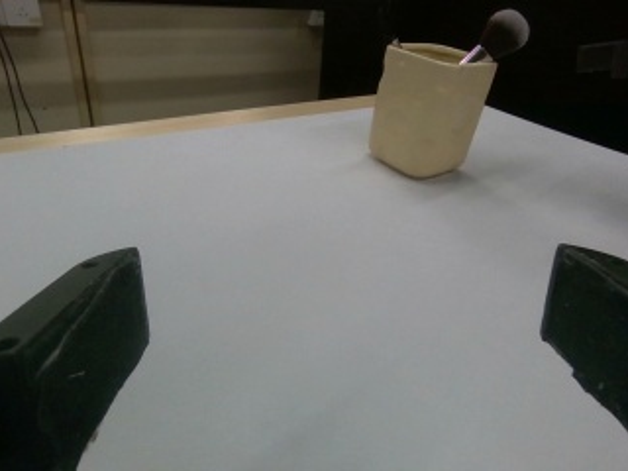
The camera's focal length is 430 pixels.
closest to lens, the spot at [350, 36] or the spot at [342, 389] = the spot at [342, 389]
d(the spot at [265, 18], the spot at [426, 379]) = 168 cm
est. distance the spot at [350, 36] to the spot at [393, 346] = 130 cm
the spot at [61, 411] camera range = 6 cm
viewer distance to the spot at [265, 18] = 161 cm
